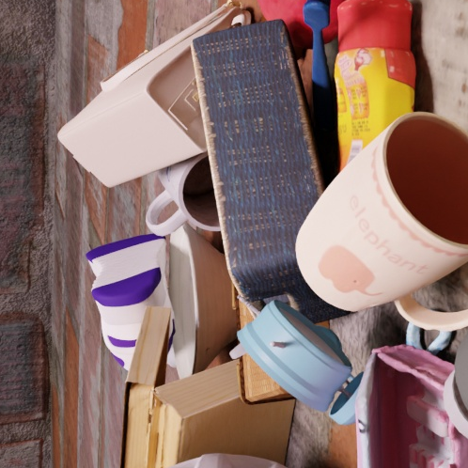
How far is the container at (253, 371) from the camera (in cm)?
70.1
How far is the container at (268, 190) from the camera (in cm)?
62.4
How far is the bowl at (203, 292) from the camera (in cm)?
90.7
